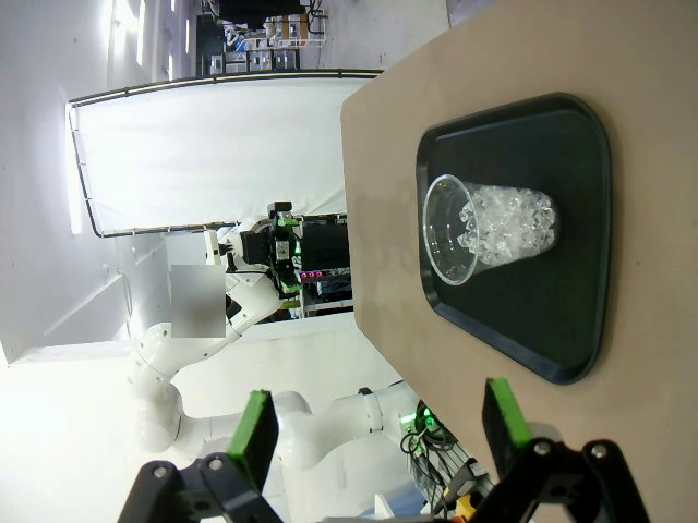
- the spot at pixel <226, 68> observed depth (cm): 529.5
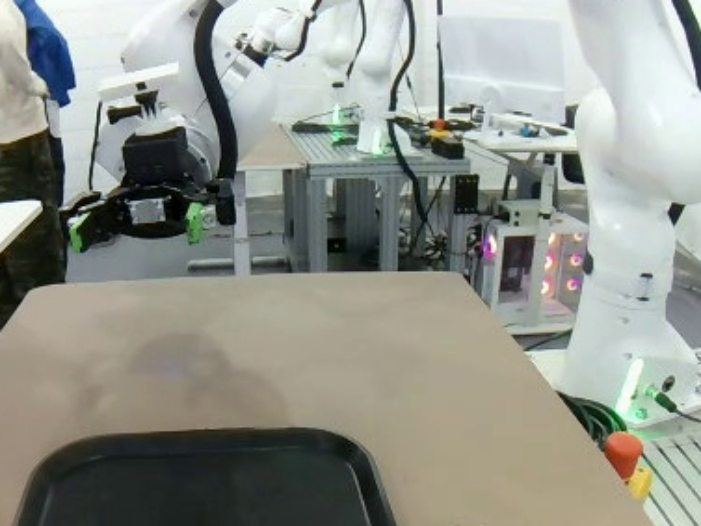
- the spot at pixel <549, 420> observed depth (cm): 59.1
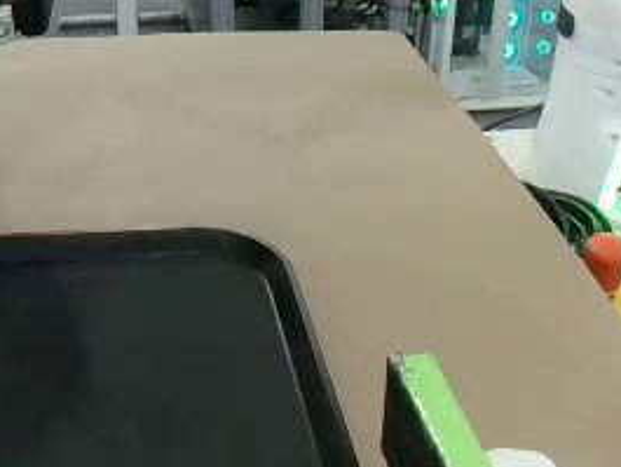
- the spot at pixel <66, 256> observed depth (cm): 53.5
